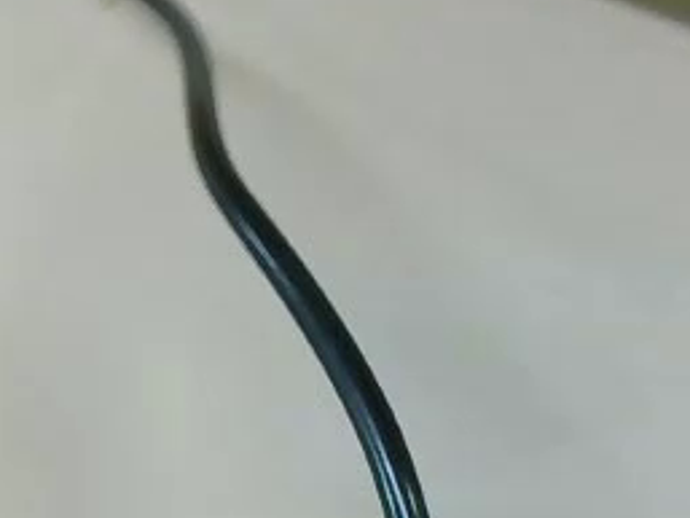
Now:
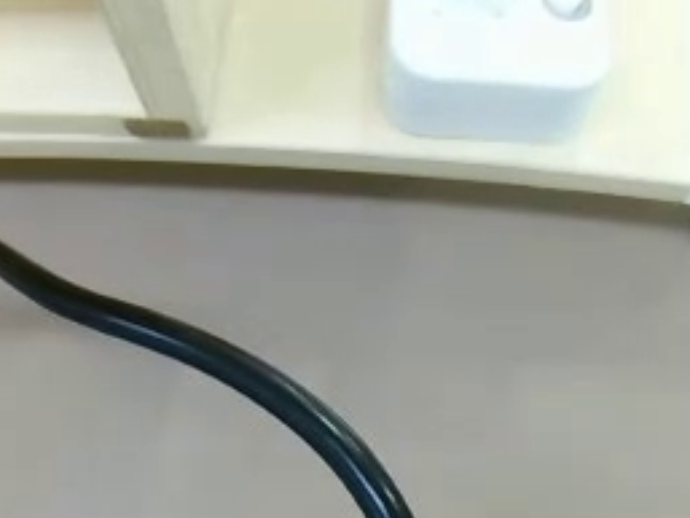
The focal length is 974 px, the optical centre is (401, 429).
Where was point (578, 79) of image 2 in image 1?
out of view
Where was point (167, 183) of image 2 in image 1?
out of view
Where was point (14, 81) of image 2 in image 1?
out of view
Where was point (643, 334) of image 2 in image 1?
out of view
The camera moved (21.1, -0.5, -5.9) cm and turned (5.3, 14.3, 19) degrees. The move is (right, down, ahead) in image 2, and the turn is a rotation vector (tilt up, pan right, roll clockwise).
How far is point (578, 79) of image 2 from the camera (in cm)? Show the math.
Match in image 1: out of view, so can't triangulate
Estimated depth ≈ 28.1 cm
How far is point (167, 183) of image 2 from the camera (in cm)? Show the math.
Match in image 1: out of view, so can't triangulate
Estimated depth ≈ 36.2 cm
